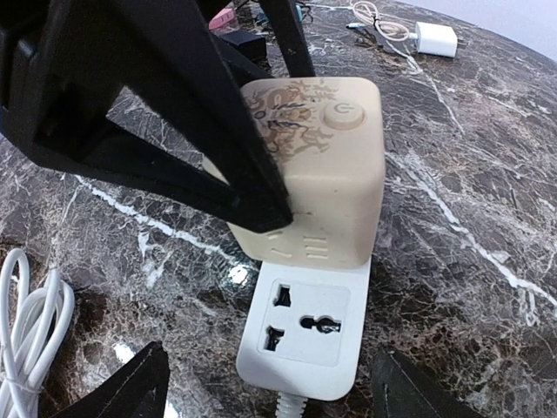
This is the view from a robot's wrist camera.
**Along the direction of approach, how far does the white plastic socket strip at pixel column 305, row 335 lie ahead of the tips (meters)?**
I'd say 0.017 meters.

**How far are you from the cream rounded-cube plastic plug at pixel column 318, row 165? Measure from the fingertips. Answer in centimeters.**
About 6.7 centimeters from the cream rounded-cube plastic plug at pixel column 318, row 165.

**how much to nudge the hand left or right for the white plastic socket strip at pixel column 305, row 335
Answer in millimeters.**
Just about 13 millimeters to the right.

